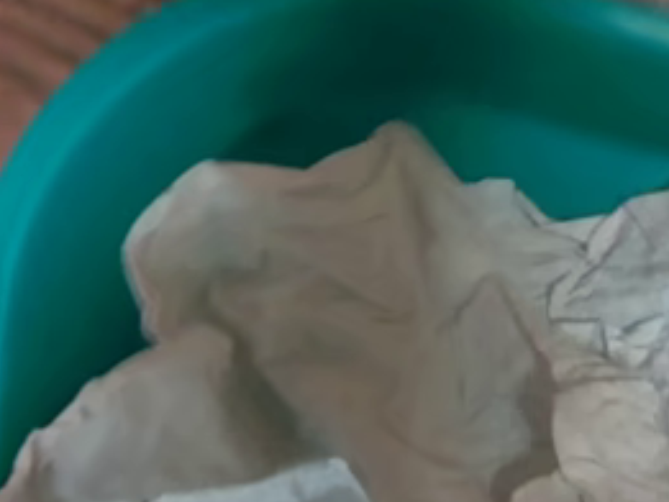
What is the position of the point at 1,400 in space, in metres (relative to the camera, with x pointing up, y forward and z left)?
(-0.018, 0.104, 0.038)

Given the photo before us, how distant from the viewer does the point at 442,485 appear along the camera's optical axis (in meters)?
0.095

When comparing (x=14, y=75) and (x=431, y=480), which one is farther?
(x=14, y=75)

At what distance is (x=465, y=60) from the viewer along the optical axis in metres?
0.094

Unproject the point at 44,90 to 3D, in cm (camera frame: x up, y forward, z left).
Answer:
(2.0, 11.6, 3.6)

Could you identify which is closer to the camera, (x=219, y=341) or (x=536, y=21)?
(x=536, y=21)

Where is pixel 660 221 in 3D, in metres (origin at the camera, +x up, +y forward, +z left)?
(0.004, 0.097, -0.040)

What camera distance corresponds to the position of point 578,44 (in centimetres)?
8.5

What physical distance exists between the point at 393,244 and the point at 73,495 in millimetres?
48

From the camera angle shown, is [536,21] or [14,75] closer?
[536,21]

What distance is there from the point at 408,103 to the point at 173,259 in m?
0.035

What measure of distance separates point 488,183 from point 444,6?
0.078ft

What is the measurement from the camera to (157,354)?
0.105 metres

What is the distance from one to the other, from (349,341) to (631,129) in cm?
4.2

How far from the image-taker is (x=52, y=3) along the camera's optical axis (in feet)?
0.373

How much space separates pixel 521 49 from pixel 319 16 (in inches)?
0.84

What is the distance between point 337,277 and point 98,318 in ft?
0.101

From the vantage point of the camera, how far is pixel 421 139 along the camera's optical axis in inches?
4.05

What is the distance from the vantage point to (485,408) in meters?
0.096

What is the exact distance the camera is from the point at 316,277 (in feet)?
0.340

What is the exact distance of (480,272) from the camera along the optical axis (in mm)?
99
